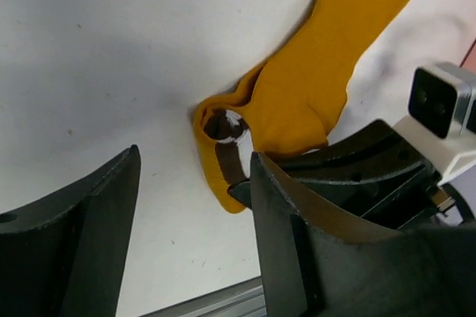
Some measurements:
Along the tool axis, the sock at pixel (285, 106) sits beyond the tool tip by 74 mm.
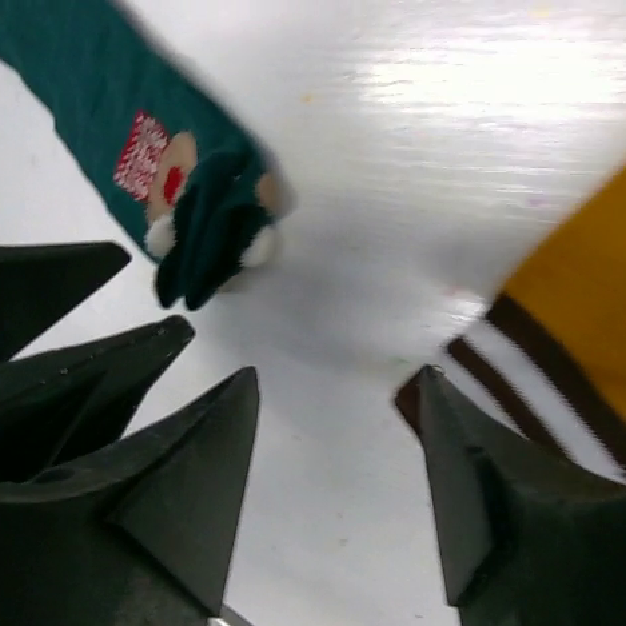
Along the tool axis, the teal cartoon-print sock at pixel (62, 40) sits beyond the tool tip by 202 mm.
